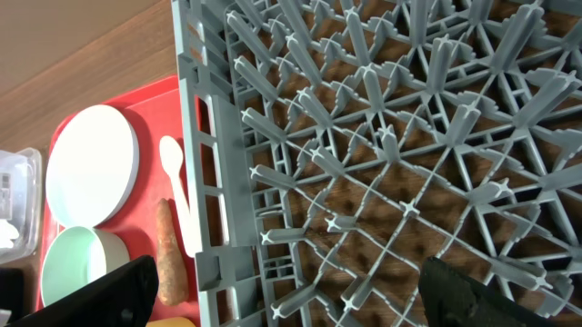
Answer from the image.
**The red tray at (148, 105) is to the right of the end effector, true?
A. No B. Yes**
A

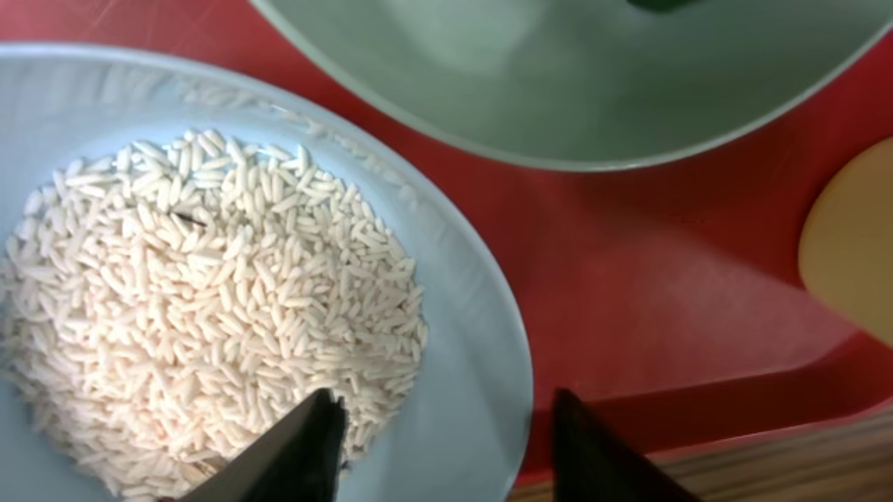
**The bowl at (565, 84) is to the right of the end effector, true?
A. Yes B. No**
A

